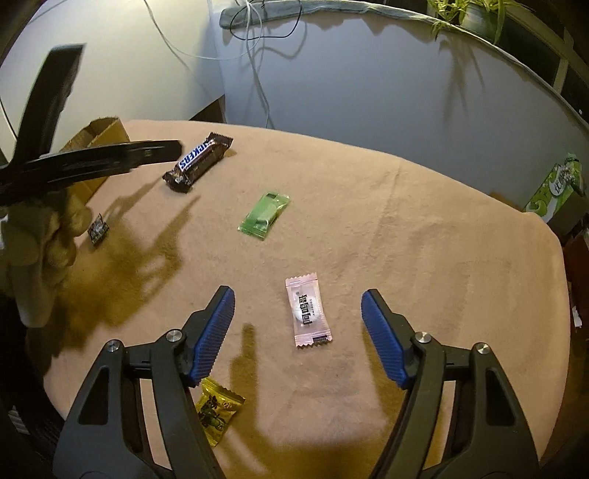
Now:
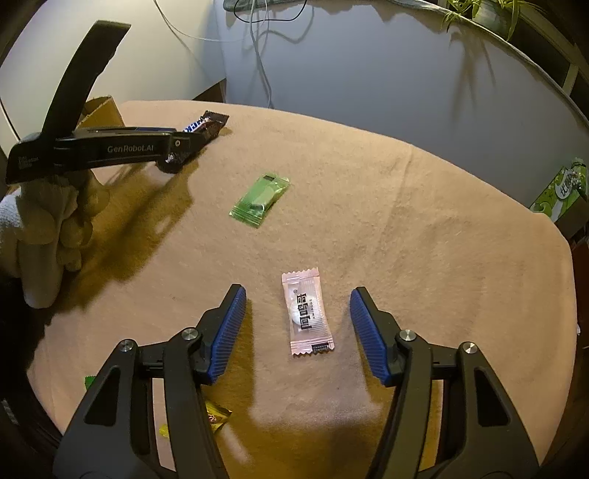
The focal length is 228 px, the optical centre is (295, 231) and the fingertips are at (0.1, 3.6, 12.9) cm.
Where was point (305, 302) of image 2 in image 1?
[306, 302]
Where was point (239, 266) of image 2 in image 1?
[248, 274]
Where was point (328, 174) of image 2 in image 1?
[324, 190]
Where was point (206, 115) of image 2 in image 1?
[211, 137]
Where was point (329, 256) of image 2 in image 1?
[325, 262]
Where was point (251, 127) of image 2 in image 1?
[253, 148]
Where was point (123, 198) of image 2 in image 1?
[138, 215]
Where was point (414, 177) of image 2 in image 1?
[401, 188]
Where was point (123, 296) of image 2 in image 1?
[145, 305]
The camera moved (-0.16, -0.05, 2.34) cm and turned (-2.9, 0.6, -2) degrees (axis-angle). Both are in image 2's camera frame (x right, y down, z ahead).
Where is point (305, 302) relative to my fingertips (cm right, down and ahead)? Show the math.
Match in image 1: (306, 302)
Lens distortion: small
Without the rotation = (306, 302) rotated by (2.9, -0.6, 2) degrees = (301, 290)
Disparity in y = 290 - 302 = -12 px
Pixels from centre = 290 - 231 = 59 px
Depth = (focal length * move down - pixels from centre * move ahead) / disparity = (228 * (-0.05) - 59 * 2.34) / (-12) = (-11.4 - 138.06) / (-12) = -149.46 / (-12) = 12.5 cm
Right of the camera: about 0.6 cm
Down from the camera: about 4.0 cm
Offset = (right, down, depth) - fingertips = (0.6, 4.0, 12.5) - (0.1, 3.6, 12.9) = (0.5, 0.4, -0.4) cm
If I closed now, would that point be between the fingertips? yes
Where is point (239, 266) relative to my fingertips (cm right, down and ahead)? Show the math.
Match in image 1: (248, 274)
Lens distortion: small
Without the rotation = (248, 274) rotated by (2.9, -0.6, 2) degrees = (245, 261)
Disparity in x = 245 - 239 = 6 px, too small to triangulate
Depth: about 13.6 cm
Right of the camera: about -3.5 cm
Down from the camera: about 2.2 cm
Offset = (right, down, depth) - fingertips = (-3.5, 2.2, 13.6) - (0.1, 3.6, 12.9) = (-3.6, -1.4, 0.7) cm
If I closed now, would that point be between the fingertips? maybe
